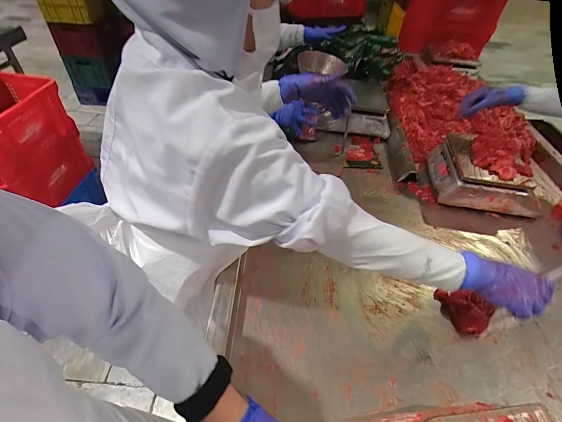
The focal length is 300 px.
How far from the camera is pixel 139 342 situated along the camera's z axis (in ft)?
1.120

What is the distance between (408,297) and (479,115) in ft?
2.540

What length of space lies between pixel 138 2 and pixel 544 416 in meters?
0.708

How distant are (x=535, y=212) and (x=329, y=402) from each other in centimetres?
75.0

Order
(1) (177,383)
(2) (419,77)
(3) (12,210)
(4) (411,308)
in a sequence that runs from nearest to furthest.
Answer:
(3) (12,210)
(1) (177,383)
(4) (411,308)
(2) (419,77)

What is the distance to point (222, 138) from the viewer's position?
354mm

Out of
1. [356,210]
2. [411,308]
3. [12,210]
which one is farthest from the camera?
[411,308]

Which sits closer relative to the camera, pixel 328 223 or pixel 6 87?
pixel 328 223

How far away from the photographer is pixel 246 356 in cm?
52.3

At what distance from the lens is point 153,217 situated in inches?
17.53

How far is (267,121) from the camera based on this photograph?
1.280 feet

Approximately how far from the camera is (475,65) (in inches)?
53.21

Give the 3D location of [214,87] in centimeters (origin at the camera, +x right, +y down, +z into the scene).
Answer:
(-8.3, -15.2, 37.4)

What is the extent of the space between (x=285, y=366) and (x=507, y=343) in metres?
0.445

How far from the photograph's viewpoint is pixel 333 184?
418 millimetres

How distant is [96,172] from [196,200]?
69.35 inches

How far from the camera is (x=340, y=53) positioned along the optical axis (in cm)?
110.7

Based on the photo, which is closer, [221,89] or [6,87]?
[221,89]

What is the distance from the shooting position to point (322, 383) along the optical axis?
51.3 cm

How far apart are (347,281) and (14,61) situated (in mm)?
2209

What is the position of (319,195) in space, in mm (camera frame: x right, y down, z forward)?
(51, -20, 397)

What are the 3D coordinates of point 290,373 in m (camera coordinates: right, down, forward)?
(0.017, 0.278, 0.517)

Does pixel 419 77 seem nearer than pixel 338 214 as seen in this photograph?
No
